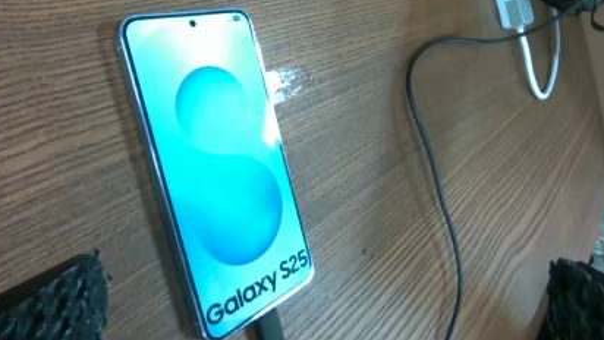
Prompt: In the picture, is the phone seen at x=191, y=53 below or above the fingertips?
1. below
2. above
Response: 2.

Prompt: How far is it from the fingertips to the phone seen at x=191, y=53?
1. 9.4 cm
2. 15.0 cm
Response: 2.

